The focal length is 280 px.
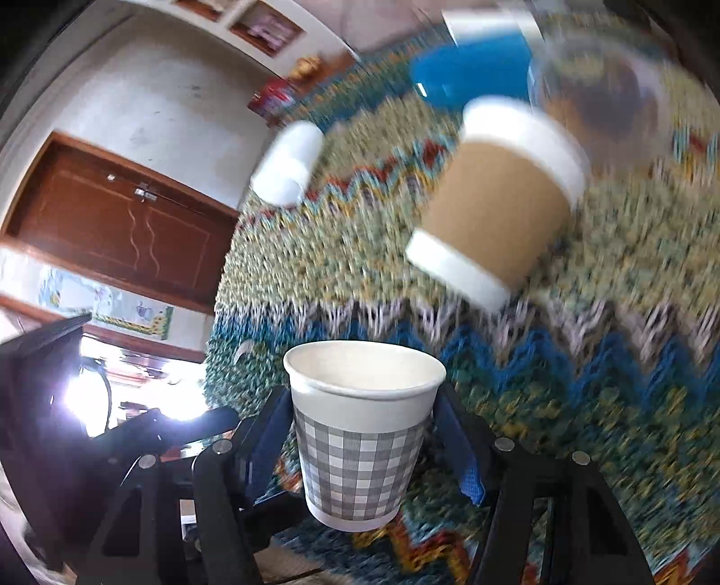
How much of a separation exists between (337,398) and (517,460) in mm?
61

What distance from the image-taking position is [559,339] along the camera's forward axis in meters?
0.112

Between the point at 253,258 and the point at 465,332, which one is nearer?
the point at 465,332

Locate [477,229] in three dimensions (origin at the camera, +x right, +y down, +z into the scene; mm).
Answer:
(42, -32, 92)

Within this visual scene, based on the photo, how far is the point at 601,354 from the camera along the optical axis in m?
0.096

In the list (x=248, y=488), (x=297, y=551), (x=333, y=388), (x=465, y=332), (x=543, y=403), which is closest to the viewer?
(x=248, y=488)

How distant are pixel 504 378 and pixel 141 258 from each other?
8.202 feet

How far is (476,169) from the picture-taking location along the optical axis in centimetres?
9.4

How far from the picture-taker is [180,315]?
2011mm

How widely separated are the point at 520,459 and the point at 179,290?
2531 mm

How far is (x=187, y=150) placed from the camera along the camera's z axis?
1.751 metres

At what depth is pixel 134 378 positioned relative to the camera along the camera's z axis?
71.24 inches

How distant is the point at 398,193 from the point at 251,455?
0.197m

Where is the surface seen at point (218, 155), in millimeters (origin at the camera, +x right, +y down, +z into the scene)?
(-1357, -1514, 1993)

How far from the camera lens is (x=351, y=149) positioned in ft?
0.835

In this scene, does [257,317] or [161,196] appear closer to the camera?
[257,317]

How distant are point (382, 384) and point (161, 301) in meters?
2.415

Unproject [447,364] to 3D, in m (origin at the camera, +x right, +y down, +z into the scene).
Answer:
(0.046, 0.026, 0.147)

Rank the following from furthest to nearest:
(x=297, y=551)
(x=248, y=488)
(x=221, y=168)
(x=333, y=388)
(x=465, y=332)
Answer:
(x=221, y=168) > (x=297, y=551) > (x=465, y=332) > (x=333, y=388) > (x=248, y=488)

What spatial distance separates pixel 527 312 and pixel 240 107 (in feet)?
10.428

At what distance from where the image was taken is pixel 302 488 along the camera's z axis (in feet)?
0.630

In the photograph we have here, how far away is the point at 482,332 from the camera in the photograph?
0.457 ft
